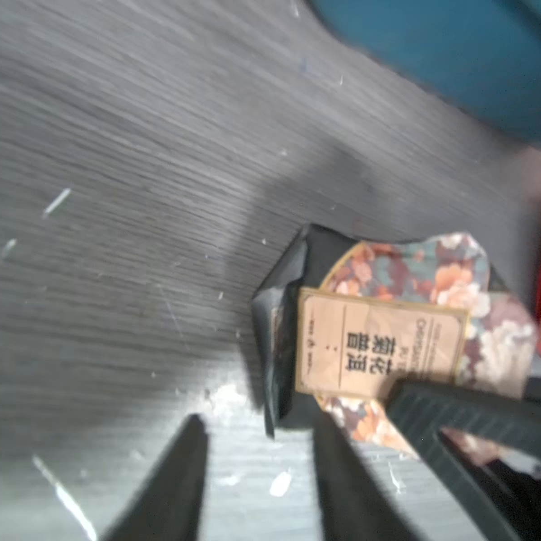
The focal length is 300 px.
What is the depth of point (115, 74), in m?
0.092
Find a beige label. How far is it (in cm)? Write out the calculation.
Location: (390, 337)
Endpoints: (371, 399), (385, 301)
Apparent span = √((385 − 371)² + (399 − 301)²) = 99 px
Real span ≈ 3.2 cm
Distance from the camera = focal length × real span ÷ apparent span = 300 × 3.2 ÷ 99 = 9.7 cm
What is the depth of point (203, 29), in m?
0.101
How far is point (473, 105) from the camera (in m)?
0.149
